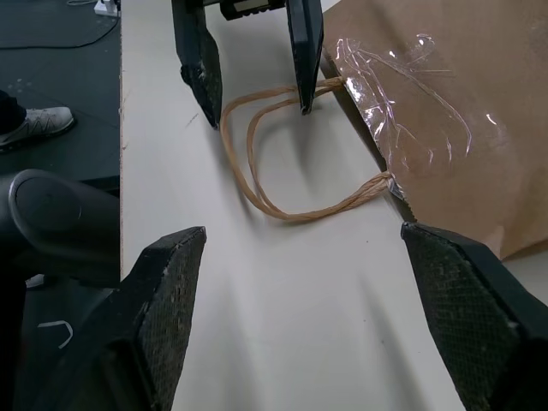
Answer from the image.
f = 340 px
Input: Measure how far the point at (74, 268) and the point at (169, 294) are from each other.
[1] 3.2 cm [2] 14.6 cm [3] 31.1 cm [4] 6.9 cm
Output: [3]
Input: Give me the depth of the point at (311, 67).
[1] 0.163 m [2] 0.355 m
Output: [1]
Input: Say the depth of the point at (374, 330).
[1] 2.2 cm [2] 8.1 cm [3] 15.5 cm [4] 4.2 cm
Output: [3]
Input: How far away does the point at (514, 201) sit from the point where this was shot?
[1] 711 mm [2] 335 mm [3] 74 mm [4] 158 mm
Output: [4]
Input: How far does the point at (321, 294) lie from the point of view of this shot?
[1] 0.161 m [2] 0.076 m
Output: [1]
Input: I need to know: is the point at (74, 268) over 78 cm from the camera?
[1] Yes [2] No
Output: [2]
